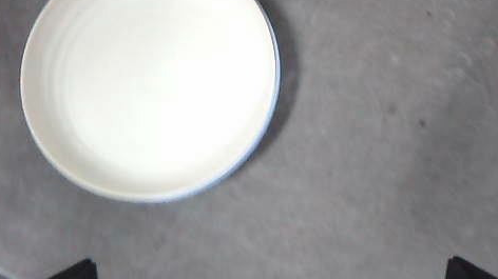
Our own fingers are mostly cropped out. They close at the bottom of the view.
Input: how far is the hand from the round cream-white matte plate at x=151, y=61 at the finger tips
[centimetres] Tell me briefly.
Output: My estimate: 30.8 centimeters.
